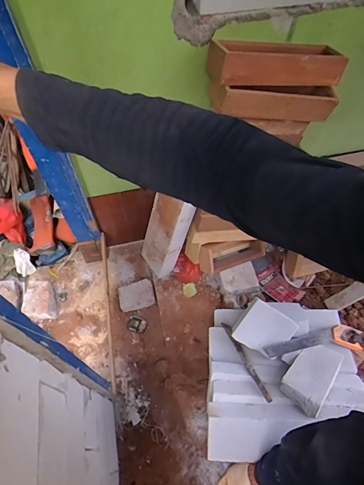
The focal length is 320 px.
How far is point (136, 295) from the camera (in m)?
1.837
